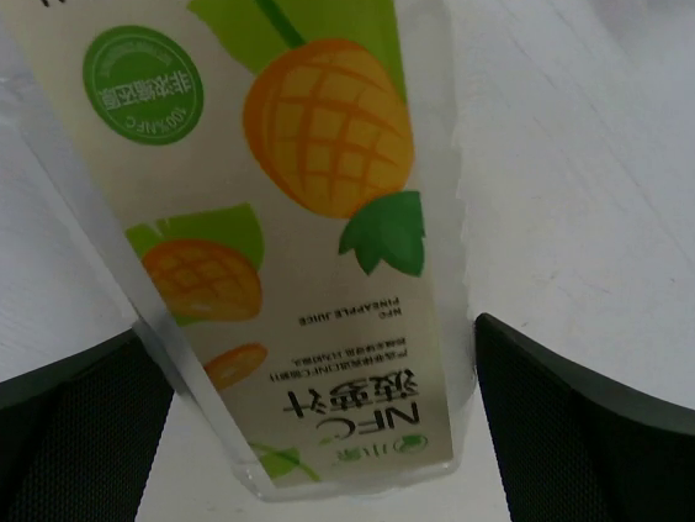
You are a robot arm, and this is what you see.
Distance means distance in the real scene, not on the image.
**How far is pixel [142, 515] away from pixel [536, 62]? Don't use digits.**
Thirty-one centimetres

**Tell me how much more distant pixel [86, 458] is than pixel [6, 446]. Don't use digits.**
Two centimetres

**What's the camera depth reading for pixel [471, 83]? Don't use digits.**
Fifteen centimetres

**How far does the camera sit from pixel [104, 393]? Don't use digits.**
Ten centimetres

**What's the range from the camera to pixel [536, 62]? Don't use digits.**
Fifteen centimetres

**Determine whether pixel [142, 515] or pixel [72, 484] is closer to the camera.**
Pixel [72, 484]

